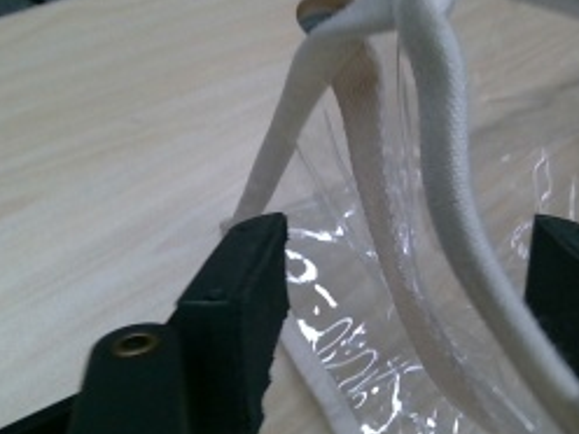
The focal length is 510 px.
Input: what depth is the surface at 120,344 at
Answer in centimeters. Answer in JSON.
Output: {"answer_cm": 7.3}
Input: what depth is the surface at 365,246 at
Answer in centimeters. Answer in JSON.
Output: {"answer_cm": 26.2}
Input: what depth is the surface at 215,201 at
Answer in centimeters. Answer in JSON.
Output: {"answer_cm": 27.1}
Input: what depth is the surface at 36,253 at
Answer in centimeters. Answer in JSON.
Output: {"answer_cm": 25.3}
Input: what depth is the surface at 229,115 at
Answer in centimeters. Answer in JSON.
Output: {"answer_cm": 29.7}
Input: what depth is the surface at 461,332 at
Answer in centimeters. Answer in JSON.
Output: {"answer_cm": 24.2}
